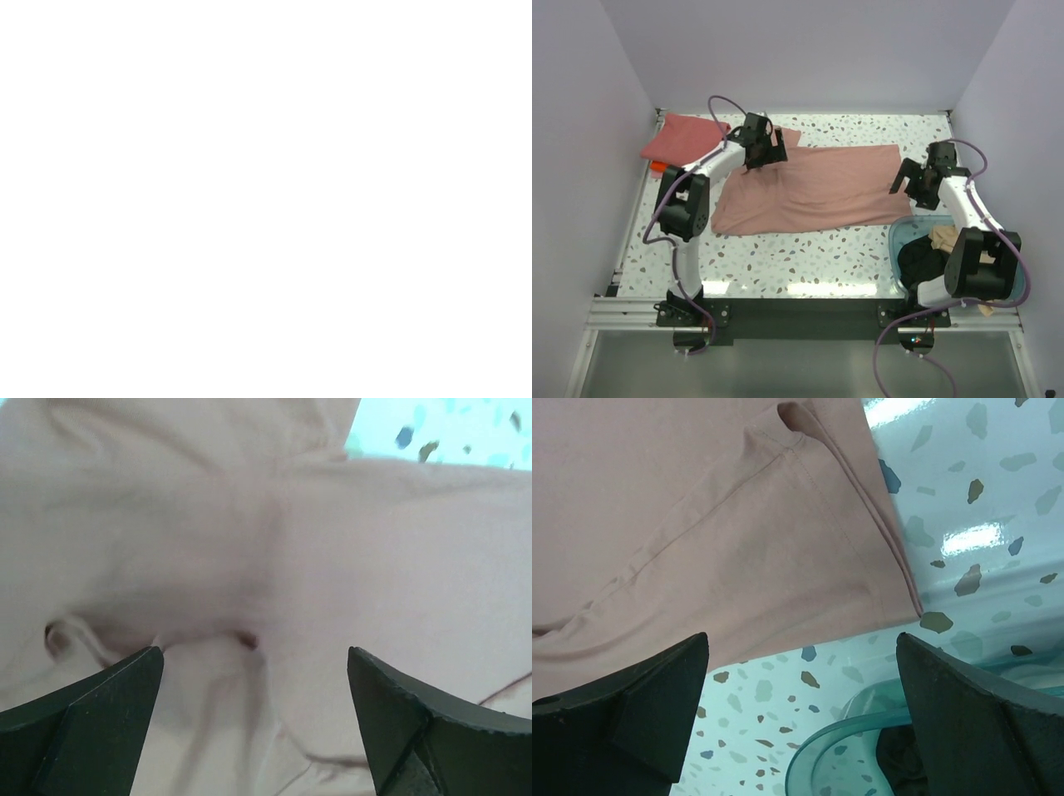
Question: How much distance separates the camera from point (623, 506) (centimeters)?
Answer: 24.2 cm

Question: Say which is more distant from the camera: point (947, 533) or the pink hem at (741, 538).
Answer: The pink hem at (741, 538)

Question: depth check: point (1036, 631) vs point (576, 681), which is farther
Answer: Point (576, 681)

